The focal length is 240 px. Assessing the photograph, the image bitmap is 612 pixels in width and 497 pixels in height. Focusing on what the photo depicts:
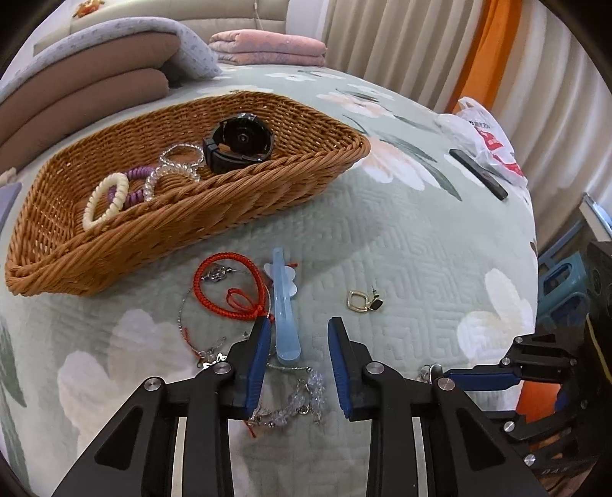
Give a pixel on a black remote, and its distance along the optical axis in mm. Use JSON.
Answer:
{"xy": [478, 174], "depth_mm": 364}

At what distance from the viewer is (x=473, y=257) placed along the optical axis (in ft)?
0.671

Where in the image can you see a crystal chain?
(298,398)

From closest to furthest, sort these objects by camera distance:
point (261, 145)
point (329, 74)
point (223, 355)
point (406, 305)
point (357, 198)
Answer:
point (223, 355) < point (406, 305) < point (261, 145) < point (357, 198) < point (329, 74)

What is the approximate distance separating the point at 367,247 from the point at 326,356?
94 mm

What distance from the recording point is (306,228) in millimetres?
184

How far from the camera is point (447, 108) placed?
43.47 inches

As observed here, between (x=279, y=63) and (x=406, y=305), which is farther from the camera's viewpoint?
(x=279, y=63)

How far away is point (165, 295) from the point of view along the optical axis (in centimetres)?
13.1

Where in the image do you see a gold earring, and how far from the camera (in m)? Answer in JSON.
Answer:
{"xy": [362, 302], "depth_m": 0.152}

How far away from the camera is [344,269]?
16.5 cm

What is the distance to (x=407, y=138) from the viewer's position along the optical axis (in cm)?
38.8

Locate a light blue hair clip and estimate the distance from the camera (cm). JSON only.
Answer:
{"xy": [283, 310], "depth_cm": 13.4}

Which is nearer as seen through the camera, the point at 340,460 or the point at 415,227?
the point at 340,460

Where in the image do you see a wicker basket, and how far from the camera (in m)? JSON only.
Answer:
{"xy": [237, 214], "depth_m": 0.155}

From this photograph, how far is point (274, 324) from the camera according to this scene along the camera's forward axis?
132 mm

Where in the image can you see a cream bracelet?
(105, 205)

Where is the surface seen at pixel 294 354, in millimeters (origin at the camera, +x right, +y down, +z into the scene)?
(-4, 49, 118)

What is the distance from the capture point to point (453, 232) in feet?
0.727

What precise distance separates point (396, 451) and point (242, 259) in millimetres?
127

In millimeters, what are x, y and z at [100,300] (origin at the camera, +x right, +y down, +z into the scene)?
(-138, 27, 117)

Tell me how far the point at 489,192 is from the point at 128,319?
559mm

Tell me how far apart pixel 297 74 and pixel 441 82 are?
1.083m
